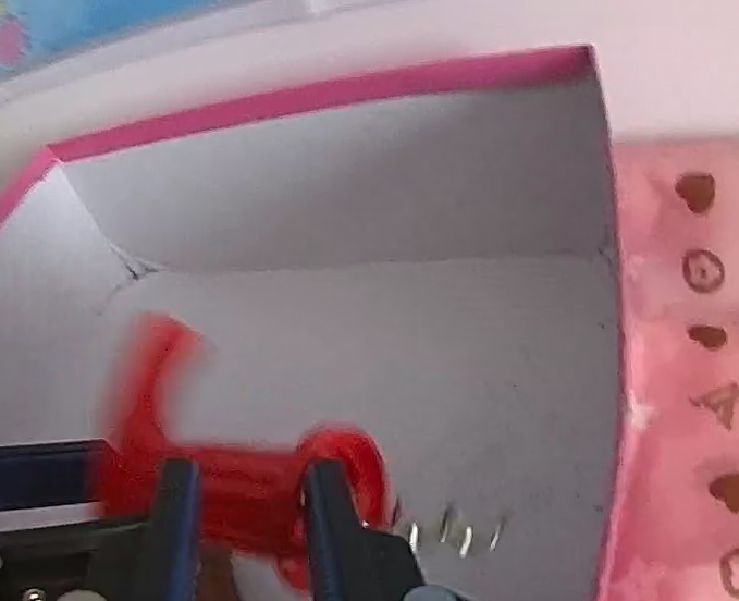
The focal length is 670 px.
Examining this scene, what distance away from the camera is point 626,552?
0.203 m

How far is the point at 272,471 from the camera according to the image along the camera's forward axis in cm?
12.7

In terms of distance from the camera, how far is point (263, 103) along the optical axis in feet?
0.949

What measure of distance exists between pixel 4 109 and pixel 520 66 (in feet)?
1.094

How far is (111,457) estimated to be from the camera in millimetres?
159

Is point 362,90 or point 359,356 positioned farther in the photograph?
point 359,356

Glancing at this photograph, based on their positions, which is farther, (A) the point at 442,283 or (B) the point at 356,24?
(A) the point at 442,283

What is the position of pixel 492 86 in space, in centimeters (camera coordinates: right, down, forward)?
(5.1, -8.4, 25.4)

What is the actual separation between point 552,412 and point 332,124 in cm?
15.2

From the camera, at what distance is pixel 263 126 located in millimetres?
298

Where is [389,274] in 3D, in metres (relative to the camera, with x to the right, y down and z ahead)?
(0.010, -0.013, 0.336)

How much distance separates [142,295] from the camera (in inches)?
15.09

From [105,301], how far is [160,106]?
0.404 feet

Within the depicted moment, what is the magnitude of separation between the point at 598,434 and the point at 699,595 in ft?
0.244

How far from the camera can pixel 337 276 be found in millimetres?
348

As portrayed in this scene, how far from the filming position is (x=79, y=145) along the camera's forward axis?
0.332m

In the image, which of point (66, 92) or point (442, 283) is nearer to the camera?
point (442, 283)
